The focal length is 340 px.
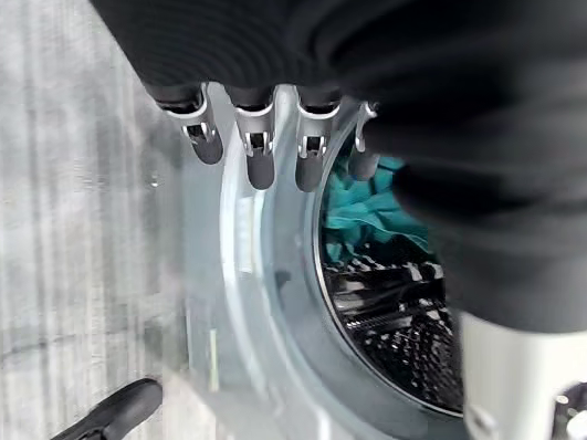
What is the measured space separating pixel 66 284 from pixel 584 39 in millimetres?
604

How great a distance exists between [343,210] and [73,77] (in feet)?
1.447

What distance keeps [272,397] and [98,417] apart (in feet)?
1.028

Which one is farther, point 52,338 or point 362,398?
point 52,338

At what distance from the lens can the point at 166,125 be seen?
1.932 feet

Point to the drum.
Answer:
[397, 320]

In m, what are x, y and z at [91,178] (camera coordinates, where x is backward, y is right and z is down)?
(-0.524, -0.306, -0.062)

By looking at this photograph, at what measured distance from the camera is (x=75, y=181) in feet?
1.682

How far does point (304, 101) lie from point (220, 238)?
35.7cm

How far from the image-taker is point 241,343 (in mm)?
421

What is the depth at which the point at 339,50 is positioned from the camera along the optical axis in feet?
0.204

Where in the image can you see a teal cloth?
[369, 205]

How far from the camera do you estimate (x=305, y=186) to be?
0.190m

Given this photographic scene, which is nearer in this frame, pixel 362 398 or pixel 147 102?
pixel 362 398

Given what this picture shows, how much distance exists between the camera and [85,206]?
0.520 metres

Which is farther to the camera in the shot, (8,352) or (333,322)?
(8,352)

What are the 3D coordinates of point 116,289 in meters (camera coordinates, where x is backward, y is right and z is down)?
(-0.544, -0.280, 0.110)

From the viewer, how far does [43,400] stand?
0.491m

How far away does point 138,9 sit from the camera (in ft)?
0.218
